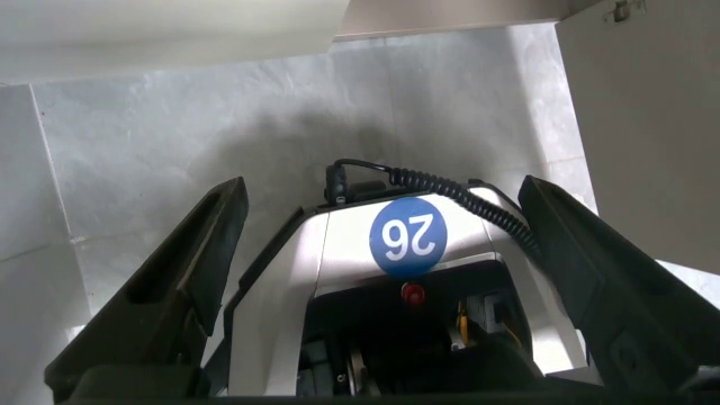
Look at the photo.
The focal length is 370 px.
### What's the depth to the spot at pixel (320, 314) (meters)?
0.423

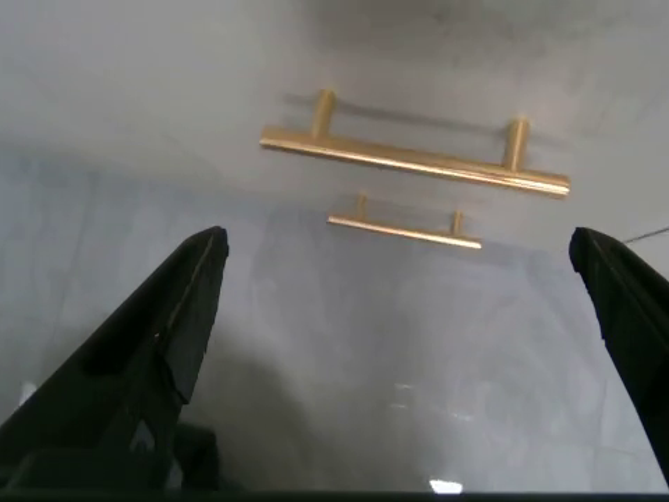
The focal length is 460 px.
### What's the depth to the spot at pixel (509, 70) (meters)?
0.166

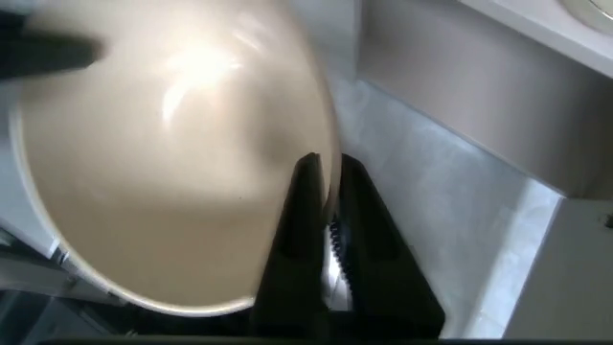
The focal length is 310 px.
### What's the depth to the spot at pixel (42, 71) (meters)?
0.137

